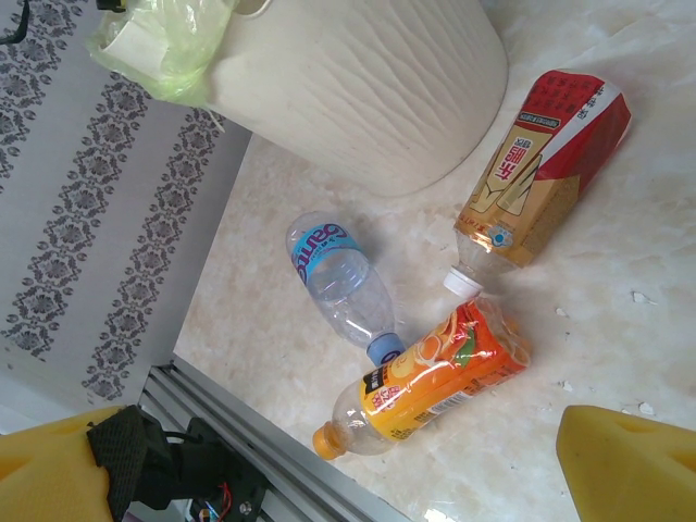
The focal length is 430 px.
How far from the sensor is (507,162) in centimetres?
31.6

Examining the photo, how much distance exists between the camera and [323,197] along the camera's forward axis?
57.8 centimetres

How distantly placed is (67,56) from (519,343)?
0.757m

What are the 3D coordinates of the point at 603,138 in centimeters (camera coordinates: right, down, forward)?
(18.1, -9.0, 30.0)

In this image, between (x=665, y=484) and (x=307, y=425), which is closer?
(x=665, y=484)

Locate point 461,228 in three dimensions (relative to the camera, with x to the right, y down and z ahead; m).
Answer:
(0.087, -0.028, 0.330)

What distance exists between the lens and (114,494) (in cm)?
8.4

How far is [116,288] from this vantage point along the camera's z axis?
2.417ft

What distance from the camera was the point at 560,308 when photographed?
1.052 feet

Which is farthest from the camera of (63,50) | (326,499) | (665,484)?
(63,50)

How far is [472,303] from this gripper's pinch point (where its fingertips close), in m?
0.234

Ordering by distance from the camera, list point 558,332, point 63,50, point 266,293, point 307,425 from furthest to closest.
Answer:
1. point 63,50
2. point 266,293
3. point 307,425
4. point 558,332

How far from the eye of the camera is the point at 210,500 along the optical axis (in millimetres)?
524

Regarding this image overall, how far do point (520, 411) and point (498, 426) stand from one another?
21 millimetres

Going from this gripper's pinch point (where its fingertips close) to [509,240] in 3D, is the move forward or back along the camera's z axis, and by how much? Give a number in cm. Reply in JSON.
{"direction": "forward", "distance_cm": 21.7}

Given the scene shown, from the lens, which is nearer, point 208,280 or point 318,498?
point 318,498

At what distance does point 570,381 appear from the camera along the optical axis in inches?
11.84

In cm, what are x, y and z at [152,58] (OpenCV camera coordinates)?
(-12.8, -13.5, 27.6)

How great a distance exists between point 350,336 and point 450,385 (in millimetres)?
119

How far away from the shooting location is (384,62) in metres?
0.316

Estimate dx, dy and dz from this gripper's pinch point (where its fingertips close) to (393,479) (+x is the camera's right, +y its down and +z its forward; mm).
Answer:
(39, 152, 281)

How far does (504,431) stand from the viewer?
0.322 meters

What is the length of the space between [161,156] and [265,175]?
0.686 feet

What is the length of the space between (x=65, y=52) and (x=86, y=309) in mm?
405

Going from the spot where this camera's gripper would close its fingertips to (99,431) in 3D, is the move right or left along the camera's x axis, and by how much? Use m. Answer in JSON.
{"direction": "left", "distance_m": 0.047}

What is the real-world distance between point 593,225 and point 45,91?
2.474 feet
